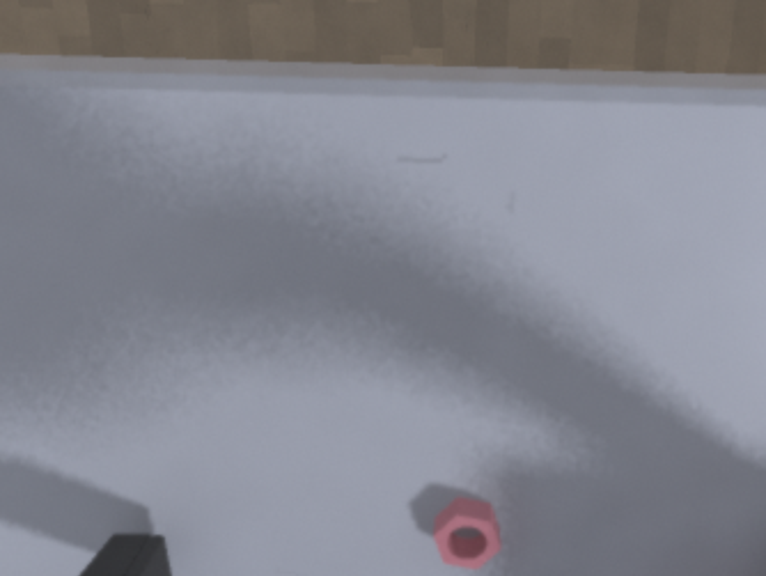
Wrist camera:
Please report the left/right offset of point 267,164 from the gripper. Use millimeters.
left by 31 mm
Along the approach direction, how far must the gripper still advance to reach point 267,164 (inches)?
~0.2 in
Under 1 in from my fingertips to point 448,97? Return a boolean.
false
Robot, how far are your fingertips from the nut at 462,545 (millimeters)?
~5 mm
